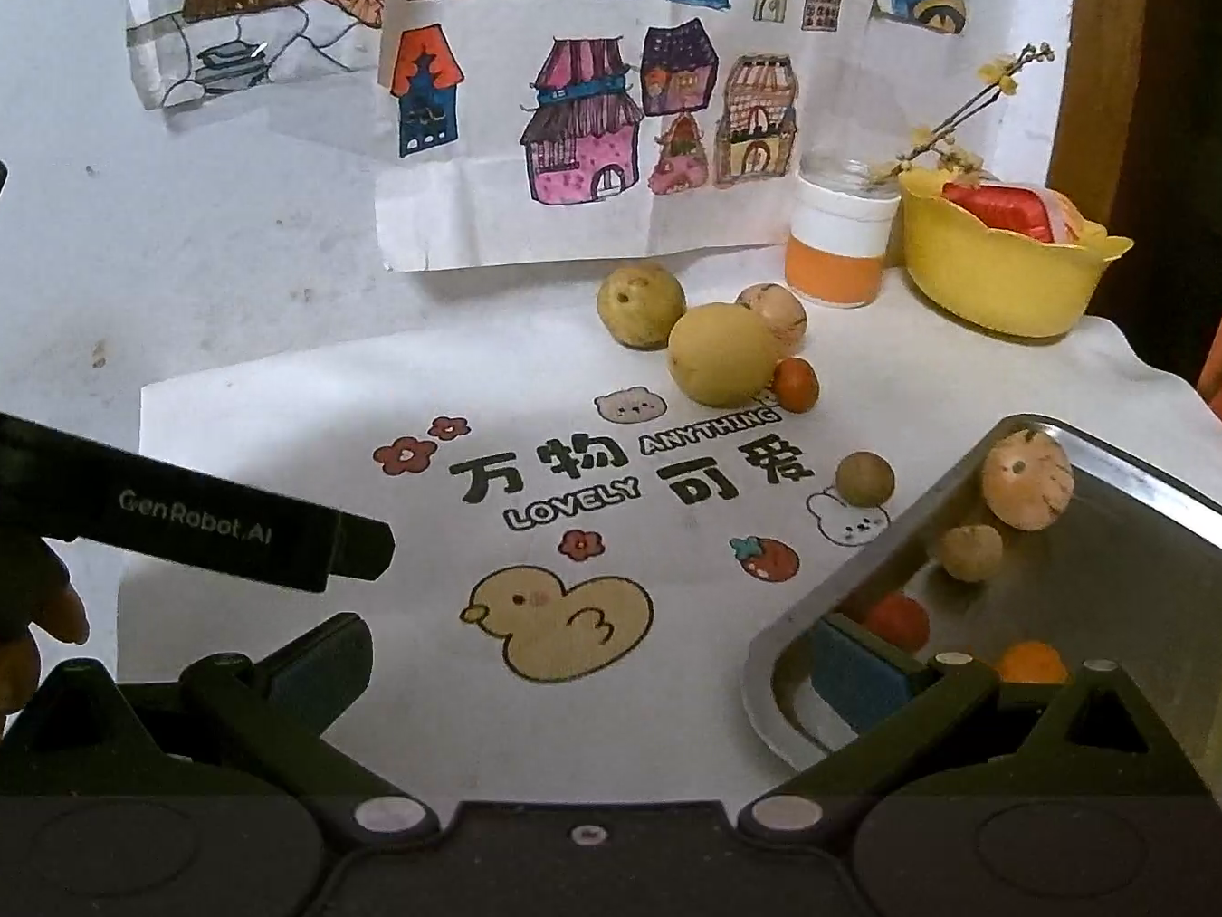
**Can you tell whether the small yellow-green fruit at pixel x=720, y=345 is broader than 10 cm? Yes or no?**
no

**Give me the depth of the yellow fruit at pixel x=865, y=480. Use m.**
It's 0.300 m away.

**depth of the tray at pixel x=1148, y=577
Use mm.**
Somewhere near 255 mm.

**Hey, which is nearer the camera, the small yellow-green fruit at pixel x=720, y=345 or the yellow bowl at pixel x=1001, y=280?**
It's the small yellow-green fruit.

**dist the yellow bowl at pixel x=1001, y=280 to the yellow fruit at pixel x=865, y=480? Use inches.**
Best guess: 10.1 in.

